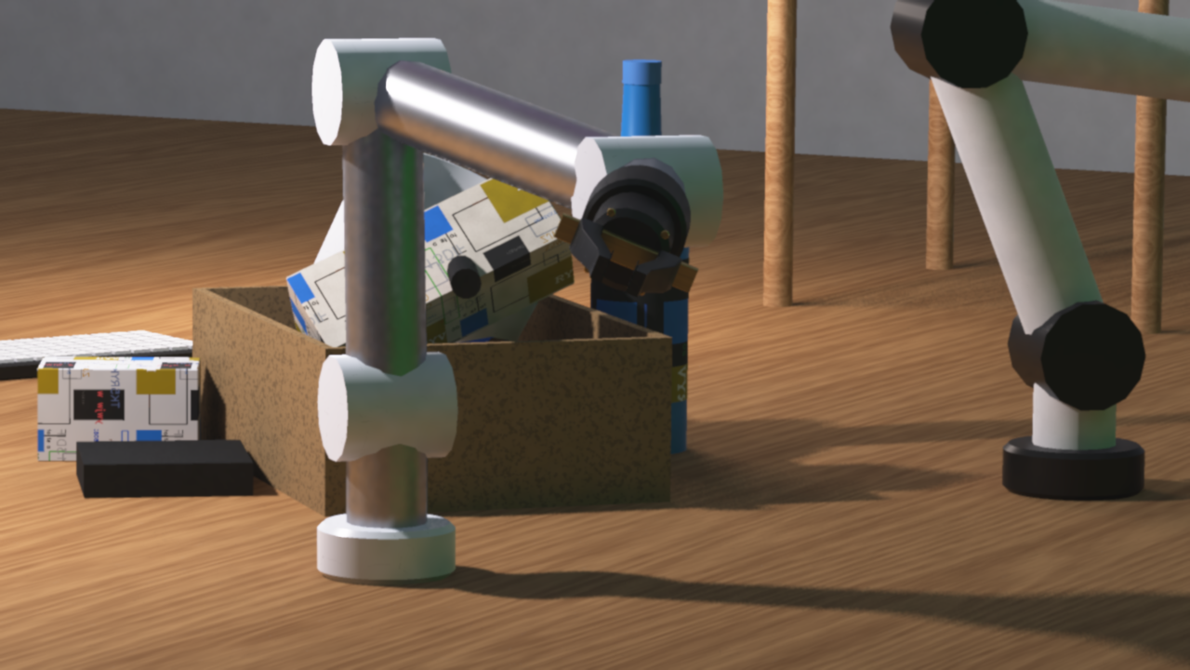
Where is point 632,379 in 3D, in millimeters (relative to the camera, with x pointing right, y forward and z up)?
(27, 3632, -32)

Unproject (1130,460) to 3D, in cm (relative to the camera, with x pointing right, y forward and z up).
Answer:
(39.2, 368.7, -9.2)

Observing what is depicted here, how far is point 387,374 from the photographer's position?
3297 millimetres

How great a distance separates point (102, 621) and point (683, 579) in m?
0.407

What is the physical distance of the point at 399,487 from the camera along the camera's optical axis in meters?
3.306

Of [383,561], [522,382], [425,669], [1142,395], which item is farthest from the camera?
[1142,395]

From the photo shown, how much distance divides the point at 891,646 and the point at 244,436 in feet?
2.677

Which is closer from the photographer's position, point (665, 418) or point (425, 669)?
point (425, 669)

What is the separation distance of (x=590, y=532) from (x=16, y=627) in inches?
20.63

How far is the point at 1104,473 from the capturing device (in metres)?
3.674

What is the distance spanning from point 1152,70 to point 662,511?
479mm

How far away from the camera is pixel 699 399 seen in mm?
4190

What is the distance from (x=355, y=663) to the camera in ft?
9.929

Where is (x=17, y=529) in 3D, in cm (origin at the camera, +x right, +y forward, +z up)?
(-40.2, 350.3, -13.5)

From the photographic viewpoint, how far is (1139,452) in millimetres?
3699

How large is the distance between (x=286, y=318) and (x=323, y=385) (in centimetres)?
60.3

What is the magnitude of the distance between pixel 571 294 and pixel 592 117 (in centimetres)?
172.0

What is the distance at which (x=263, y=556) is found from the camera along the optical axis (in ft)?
11.167

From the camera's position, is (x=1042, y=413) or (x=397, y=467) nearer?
(x=397, y=467)

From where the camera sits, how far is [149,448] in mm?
3716

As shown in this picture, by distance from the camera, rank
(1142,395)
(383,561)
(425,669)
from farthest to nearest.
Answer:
1. (1142,395)
2. (383,561)
3. (425,669)

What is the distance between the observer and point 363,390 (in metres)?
3.285

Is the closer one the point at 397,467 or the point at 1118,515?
the point at 397,467
